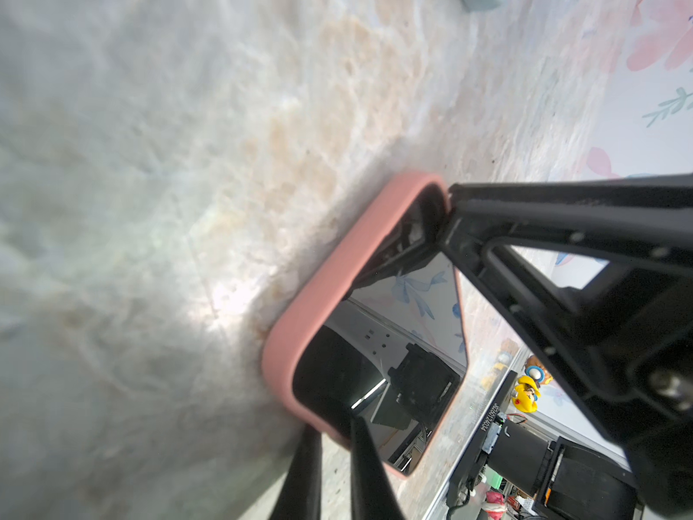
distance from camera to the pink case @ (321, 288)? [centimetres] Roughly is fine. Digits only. 7
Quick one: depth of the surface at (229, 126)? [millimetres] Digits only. 51
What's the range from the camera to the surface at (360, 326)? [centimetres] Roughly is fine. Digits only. 8
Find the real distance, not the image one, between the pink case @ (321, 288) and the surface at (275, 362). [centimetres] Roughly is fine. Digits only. 2
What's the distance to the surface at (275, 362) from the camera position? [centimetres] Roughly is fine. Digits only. 7
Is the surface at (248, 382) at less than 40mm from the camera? no
